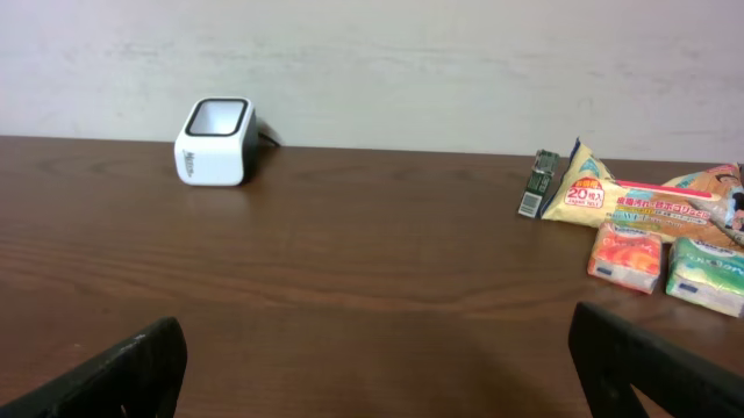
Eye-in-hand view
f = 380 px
<question>For alignment with the packet at (706, 266), what lateral step should the arm take? In meters, please.</question>
<answer>0.298 metres right</answer>
<question>Teleop check — nudging the hand 0.43 metres forward, would it still be short of the packet at (706, 266)? (Y/N)</question>
<answer>N</answer>
